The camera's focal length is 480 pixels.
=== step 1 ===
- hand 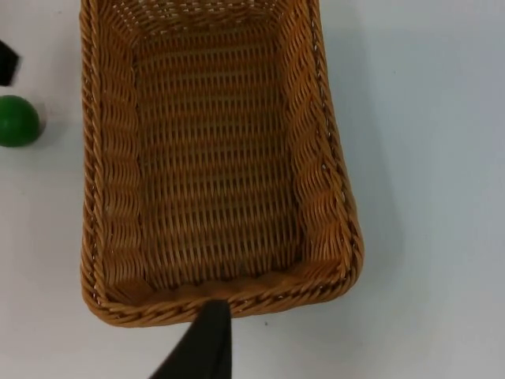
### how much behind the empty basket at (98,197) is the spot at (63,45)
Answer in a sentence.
The additional distance from the camera to the spot at (63,45), beyond the empty basket at (98,197), is 126 mm.

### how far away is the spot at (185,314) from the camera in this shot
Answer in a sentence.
The spot at (185,314) has a depth from the camera of 315 mm.

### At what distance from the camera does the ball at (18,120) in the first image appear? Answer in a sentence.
The ball at (18,120) in the first image has a depth from the camera of 402 mm.

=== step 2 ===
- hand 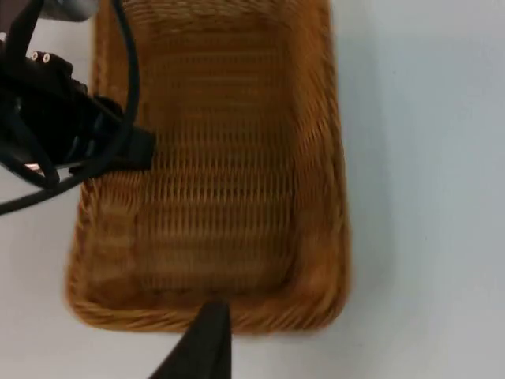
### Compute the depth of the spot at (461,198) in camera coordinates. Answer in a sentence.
As far as I can tell, the spot at (461,198) is 413 mm from the camera.

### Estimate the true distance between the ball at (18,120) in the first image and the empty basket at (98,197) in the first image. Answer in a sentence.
The distance separating the ball at (18,120) in the first image and the empty basket at (98,197) in the first image is roughly 123 mm.

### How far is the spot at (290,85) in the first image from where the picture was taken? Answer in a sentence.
The distance from the camera to the spot at (290,85) in the first image is 416 mm.

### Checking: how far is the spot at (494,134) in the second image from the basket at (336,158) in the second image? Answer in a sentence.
The distance of the spot at (494,134) in the second image from the basket at (336,158) in the second image is about 181 mm.

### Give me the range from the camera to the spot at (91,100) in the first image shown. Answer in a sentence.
The camera is separated from the spot at (91,100) in the first image shown by 367 mm.

